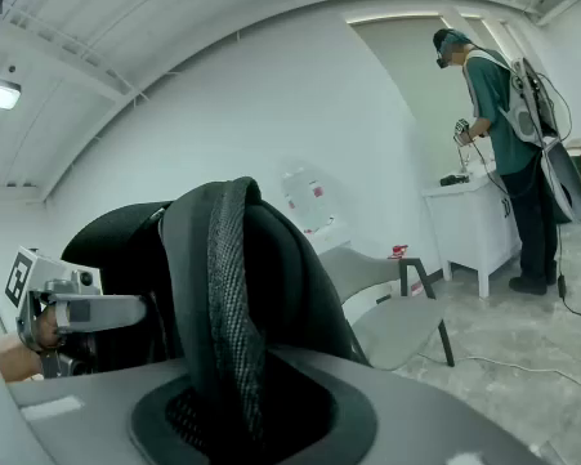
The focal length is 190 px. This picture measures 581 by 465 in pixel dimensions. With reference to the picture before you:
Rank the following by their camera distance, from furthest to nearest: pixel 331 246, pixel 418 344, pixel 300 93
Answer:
pixel 300 93 → pixel 331 246 → pixel 418 344

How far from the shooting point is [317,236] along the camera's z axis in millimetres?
1254

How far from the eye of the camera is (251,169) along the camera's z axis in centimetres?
148.7

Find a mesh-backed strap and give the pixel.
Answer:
[224, 312]

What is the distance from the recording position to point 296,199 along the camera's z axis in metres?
1.289

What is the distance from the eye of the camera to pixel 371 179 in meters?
1.496

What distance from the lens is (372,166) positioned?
1.488 metres

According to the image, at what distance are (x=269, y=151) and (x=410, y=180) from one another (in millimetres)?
1145

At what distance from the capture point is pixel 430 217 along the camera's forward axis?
149.8 centimetres

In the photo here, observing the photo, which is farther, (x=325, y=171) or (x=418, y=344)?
(x=325, y=171)

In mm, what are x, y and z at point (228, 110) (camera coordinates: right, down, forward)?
(-480, -1028, 1445)

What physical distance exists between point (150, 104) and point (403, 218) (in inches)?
98.05

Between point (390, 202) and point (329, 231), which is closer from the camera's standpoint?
point (329, 231)

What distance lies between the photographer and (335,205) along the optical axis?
1512 mm

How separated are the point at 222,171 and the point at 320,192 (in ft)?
2.609

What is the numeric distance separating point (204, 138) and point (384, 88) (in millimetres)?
1573

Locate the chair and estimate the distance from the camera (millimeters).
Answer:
(392, 312), 881 millimeters

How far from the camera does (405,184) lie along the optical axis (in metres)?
1.498

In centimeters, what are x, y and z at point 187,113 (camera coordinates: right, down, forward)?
(-86.1, -106.6, 144.2)
